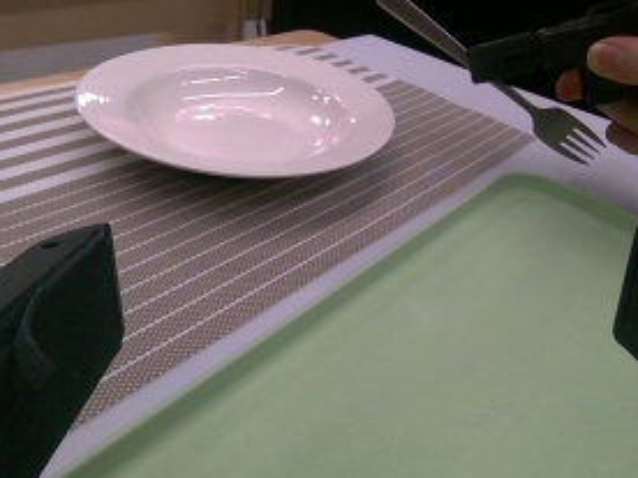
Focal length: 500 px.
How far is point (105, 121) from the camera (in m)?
0.295
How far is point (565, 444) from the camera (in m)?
0.198
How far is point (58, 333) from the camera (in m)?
0.072
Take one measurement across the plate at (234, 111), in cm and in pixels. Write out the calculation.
Real span ≈ 20.6 cm
Edge pixels: (79, 110), (391, 110)
Span in pixels = 391 − 79 = 312 px
